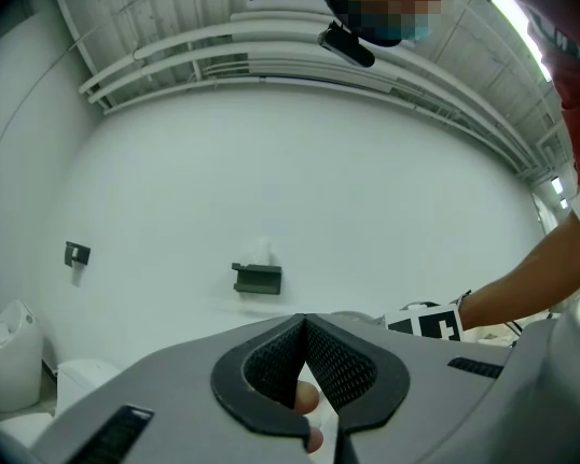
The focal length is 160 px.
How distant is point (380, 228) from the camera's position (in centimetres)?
66.0

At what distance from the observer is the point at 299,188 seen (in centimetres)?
71.3

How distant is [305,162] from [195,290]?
747 mm

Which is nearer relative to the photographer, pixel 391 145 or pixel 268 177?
pixel 268 177

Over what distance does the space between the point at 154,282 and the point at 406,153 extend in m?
1.544

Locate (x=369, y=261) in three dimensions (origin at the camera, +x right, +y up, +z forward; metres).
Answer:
(0.320, -0.118, 0.607)

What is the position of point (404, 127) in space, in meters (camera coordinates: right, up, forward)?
(0.902, 0.847, 0.987)

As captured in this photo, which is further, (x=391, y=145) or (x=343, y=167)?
(x=391, y=145)

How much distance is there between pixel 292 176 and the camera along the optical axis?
737 mm

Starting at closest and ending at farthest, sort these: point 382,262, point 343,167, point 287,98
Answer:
point 382,262 → point 343,167 → point 287,98

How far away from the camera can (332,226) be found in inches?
25.79

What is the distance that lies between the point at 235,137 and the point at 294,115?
1.338 ft

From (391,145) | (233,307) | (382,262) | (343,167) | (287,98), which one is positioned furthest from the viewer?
(287,98)

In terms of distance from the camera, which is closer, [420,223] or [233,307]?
[233,307]

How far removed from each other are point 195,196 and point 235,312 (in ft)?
1.732

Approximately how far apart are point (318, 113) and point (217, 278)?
1133mm

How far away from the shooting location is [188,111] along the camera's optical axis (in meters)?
0.932

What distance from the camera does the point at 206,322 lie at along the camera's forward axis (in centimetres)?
51.1

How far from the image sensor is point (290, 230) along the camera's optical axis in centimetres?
64.2

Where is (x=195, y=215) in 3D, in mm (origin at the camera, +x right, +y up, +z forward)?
(-406, 70, 649)

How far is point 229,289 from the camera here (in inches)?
21.93

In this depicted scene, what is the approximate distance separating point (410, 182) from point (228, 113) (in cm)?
121.7

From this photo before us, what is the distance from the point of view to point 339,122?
3.011 ft
